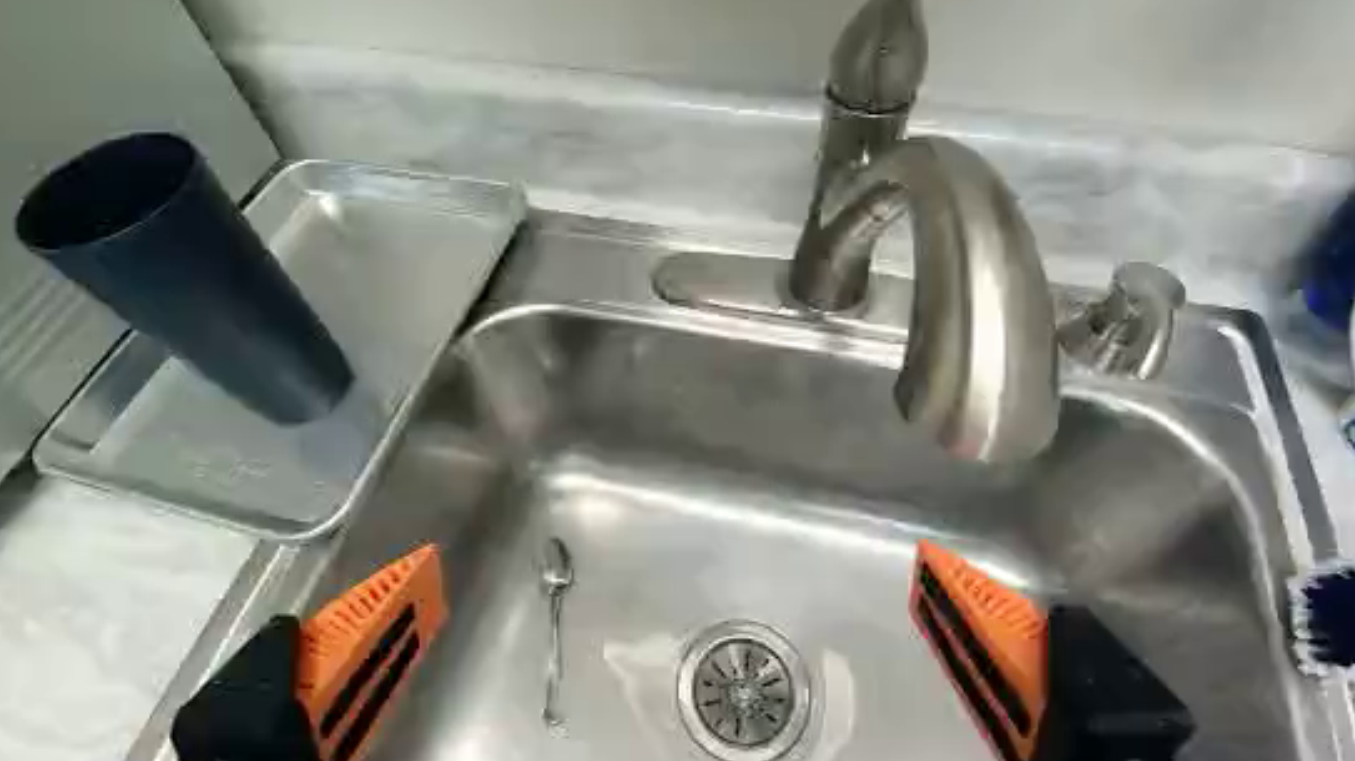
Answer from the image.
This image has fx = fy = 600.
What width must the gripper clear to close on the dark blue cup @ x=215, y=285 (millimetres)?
About 81 mm.
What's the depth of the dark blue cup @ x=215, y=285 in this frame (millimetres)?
About 313 mm.
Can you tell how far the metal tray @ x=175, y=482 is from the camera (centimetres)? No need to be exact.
About 39 cm.
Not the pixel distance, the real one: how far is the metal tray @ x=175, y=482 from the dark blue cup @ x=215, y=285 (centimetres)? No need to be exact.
About 16 cm.
